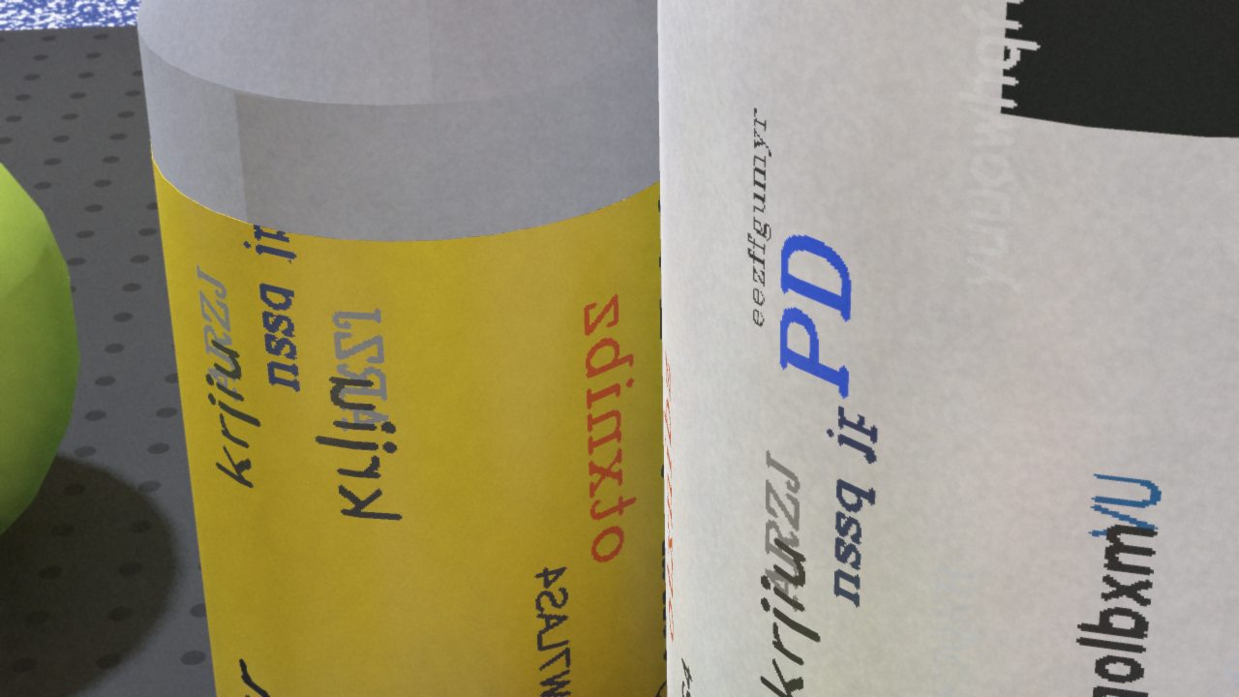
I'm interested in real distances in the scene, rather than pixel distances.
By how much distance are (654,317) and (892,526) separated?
90 millimetres

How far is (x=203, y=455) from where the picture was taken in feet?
0.942

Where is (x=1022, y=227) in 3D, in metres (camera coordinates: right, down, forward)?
(0.028, -0.008, 0.172)

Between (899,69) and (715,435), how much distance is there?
0.044m

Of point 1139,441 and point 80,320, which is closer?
point 1139,441

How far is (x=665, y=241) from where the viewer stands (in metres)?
0.212

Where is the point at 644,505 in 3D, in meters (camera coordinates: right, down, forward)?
(0.003, 0.018, 0.285)

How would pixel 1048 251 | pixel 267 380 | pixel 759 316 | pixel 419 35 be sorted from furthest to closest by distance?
pixel 267 380 → pixel 419 35 → pixel 759 316 → pixel 1048 251

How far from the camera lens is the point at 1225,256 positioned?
16.9 centimetres

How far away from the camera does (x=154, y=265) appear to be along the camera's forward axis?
1.519 ft

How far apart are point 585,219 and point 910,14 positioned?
0.315 feet

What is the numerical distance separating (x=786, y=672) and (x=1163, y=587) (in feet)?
0.119

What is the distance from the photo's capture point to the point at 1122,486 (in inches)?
7.03

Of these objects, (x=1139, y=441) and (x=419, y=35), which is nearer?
(x=1139, y=441)

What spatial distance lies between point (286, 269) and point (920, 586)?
9.7cm

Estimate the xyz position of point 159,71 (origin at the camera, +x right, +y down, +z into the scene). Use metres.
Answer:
(-0.049, -0.030, 0.265)

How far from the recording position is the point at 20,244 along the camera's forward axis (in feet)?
1.131

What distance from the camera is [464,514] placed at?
273 millimetres

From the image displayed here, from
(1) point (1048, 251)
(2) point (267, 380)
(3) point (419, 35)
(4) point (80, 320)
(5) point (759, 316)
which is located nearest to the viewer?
(1) point (1048, 251)

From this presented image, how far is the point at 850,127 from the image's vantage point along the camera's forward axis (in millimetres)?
177

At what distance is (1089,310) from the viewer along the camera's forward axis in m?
0.173

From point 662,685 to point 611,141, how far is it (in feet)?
0.245
